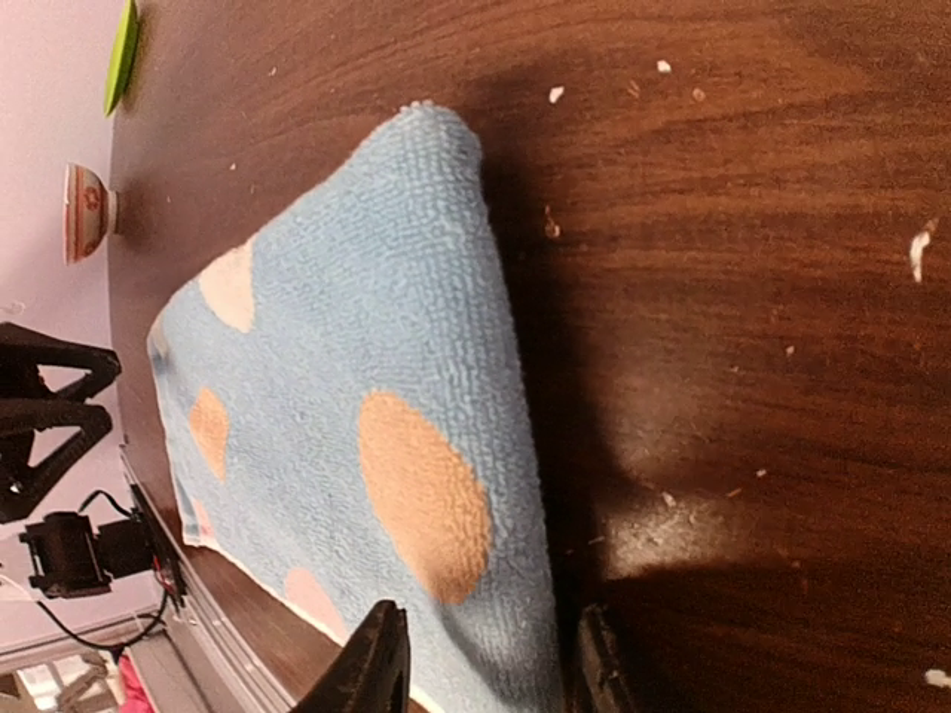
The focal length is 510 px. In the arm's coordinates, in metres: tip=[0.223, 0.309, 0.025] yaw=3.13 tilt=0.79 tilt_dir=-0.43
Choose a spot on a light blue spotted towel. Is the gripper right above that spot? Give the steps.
Light blue spotted towel: pixel (338, 378)
Going straight down, the gripper lands at: (491, 623)
Gap right in the image ~ -0.044 m
Gap up in the image ~ 0.046 m
Image right, in the arm's axes = (cos(yaw), sin(yaw)) = (cos(3.13), sin(3.13)) = (-1.000, 0.012)
Image up, in the arm's axes = (-sin(yaw), cos(yaw)) = (-0.012, -1.000)
Move = gap right * image right + gap up * image up = -0.044 * (-1.000, 0.012) + 0.046 * (-0.012, -1.000) = (0.043, -0.047) m
New position = tip + move = (0.223, 0.309) + (0.043, -0.047) = (0.266, 0.262) m
Distance to move = sqrt(0.043**2 + (-0.047)**2) = 0.064 m
Lined up (within 0.02 m)? 0.064 >= 0.02, so no
